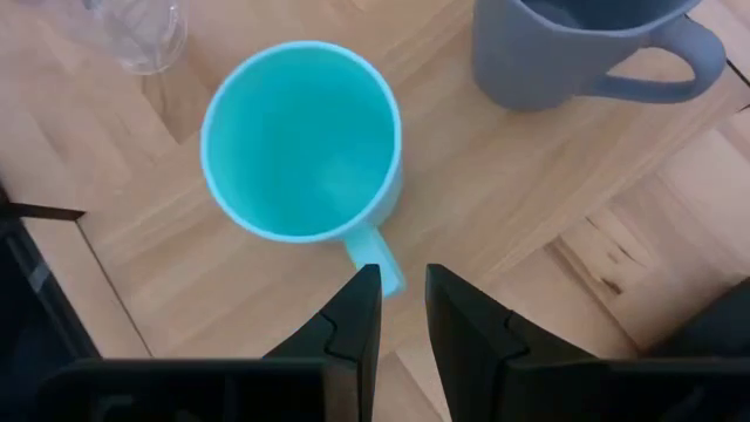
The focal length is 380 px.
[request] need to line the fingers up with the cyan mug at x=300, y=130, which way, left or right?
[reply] Left, as far as I can tell.
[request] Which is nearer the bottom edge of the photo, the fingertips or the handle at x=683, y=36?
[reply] The fingertips are nearer the bottom of the photo than the handle at x=683, y=36.
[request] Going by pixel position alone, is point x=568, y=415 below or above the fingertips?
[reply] In the image, point x=568, y=415 is below the fingertips.
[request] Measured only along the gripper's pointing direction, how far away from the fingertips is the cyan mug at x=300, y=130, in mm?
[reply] Around 123 mm forward.
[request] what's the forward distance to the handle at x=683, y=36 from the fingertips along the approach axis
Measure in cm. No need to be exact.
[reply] 7 cm or so.
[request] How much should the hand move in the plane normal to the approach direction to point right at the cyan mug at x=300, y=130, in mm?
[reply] You'd move 53 mm left and 24 mm up.
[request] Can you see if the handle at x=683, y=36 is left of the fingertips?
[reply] No
